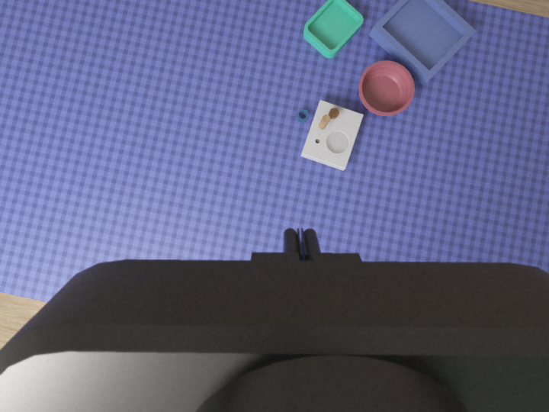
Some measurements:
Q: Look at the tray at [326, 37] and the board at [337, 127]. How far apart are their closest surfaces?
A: Approximately 7 cm.
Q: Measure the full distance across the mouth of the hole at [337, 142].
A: Approximately 3 cm.
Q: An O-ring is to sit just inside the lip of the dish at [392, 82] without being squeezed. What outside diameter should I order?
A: Approximately 7 cm.
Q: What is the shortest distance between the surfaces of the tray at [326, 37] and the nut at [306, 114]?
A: Approximately 8 cm.
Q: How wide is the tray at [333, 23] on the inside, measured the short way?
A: Approximately 5 cm.
